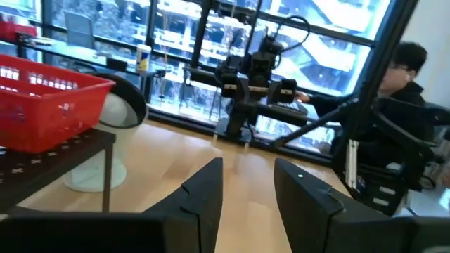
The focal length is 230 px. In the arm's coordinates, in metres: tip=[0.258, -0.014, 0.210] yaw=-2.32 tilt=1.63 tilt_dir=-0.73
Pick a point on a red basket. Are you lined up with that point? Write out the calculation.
Red basket: at (52, 97)
Going straight down, the gripper lands: below the image
Gap right in the image ≈ -0.152 m
Gap up in the image ≈ 0.081 m
Image right, in the arm's axes = (cos(yaw), sin(yaw)) = (cos(-2.32), sin(-2.32)) = (-0.681, -0.732)
Image up, in the arm's axes = (-sin(yaw), cos(yaw)) = (0.732, -0.681)
Move = gap right · image right + gap up · image up = -0.152 · (-0.681, -0.732) + 0.081 · (0.732, -0.681) = (0.163, 0.056) m
New position = tip + move = (0.258, -0.014) + (0.163, 0.056) = (0.421, 0.042) m
Distance to move = √(0.163² + 0.056²) = 0.172 m
Lined up (within 0.02 m)? 0.172 ≥ 0.02, so no
